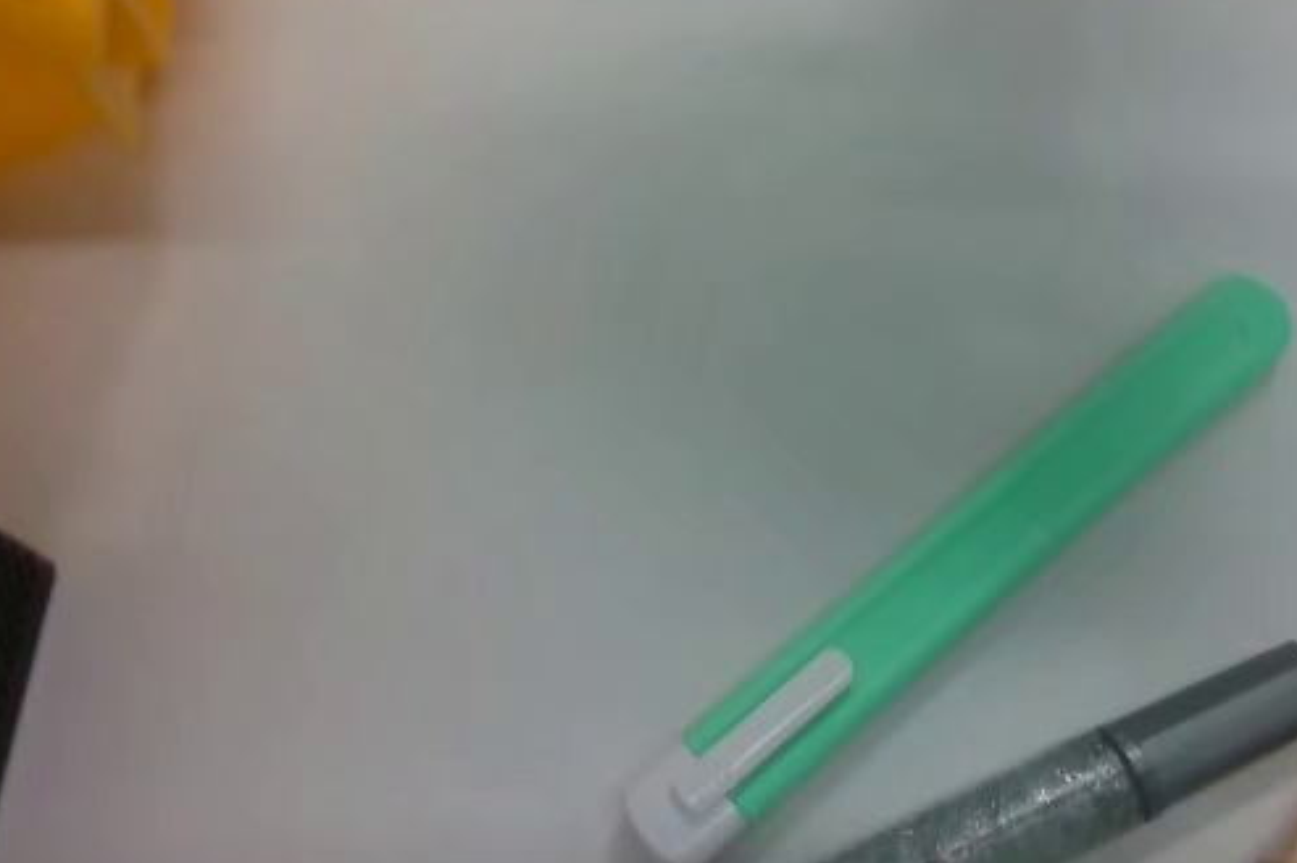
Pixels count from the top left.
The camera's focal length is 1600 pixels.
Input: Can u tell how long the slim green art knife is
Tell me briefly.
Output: Roughly 0.130 meters.
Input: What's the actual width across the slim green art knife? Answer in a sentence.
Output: My estimate is 0.015 meters.
